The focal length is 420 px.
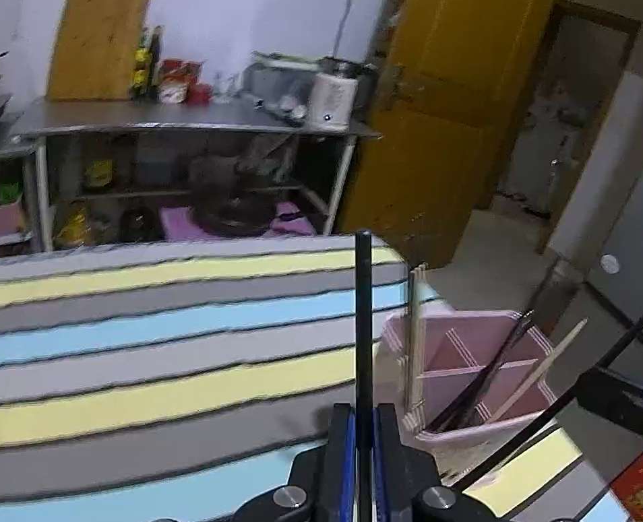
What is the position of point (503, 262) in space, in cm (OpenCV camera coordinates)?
(120.1, -0.9, 256.7)

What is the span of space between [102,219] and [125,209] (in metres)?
0.100

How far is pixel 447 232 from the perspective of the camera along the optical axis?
212.5 centimetres

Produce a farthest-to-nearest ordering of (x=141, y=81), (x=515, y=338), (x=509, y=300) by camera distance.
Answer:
(x=509, y=300) > (x=141, y=81) > (x=515, y=338)

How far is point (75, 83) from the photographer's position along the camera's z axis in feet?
3.852

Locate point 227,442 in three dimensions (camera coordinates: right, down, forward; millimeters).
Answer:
(-86, 156, 332)

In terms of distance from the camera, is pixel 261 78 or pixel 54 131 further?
pixel 261 78

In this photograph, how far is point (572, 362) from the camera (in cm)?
107.3

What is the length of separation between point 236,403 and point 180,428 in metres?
0.061

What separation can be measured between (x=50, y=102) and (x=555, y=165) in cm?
403.4

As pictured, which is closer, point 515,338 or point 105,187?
point 515,338

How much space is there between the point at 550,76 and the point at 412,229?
2437mm

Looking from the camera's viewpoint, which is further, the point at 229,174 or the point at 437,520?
the point at 229,174

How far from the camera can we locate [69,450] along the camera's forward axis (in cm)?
28.1

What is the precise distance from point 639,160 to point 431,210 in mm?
1652

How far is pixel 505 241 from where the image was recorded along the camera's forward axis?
2.914 meters

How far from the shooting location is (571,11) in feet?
7.817

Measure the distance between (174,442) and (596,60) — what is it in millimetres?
3766

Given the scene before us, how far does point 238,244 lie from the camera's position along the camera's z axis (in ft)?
2.053

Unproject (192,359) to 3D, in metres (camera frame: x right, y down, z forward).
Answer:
(-0.136, 0.099, 0.407)

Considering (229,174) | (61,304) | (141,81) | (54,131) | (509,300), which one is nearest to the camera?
(61,304)

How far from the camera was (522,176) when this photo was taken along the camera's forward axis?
3.478 meters

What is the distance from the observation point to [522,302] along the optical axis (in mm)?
2148
